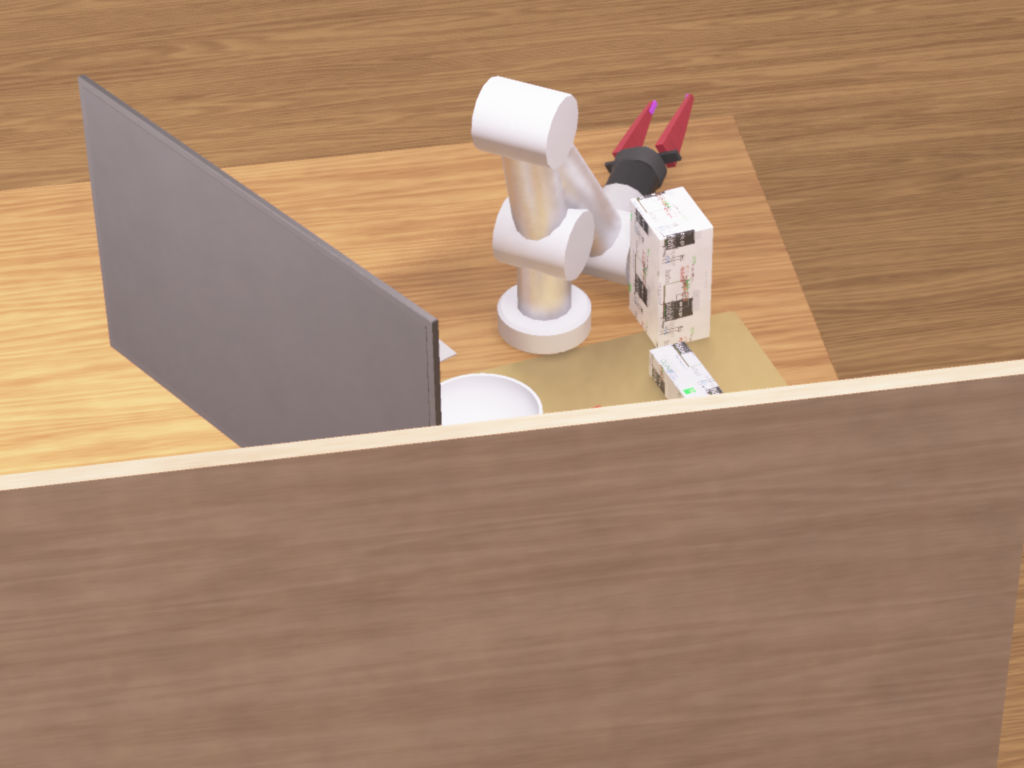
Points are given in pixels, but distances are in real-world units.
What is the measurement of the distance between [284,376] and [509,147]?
394 mm

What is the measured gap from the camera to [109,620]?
2.76m

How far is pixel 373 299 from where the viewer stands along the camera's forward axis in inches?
116.51

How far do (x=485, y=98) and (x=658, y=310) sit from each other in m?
0.35

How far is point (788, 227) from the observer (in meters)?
5.15

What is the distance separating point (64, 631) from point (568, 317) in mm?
984

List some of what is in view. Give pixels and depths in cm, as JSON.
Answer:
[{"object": "box", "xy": [670, 267], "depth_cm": 351.1}]

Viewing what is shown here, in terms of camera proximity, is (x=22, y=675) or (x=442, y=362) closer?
(x=22, y=675)

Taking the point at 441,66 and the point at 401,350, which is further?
the point at 441,66

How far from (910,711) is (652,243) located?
73.5 cm

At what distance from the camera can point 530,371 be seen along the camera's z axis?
3.55m

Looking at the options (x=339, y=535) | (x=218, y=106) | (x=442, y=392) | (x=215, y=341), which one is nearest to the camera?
(x=339, y=535)

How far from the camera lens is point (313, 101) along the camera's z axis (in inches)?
215.60

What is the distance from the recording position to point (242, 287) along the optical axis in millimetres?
3157

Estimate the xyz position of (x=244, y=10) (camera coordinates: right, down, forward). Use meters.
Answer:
(-0.499, -0.696, 5.723)

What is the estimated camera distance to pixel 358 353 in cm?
302.8

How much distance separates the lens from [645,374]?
11.623 feet

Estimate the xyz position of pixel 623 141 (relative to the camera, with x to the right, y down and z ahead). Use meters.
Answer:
(0.137, -0.297, 3.763)
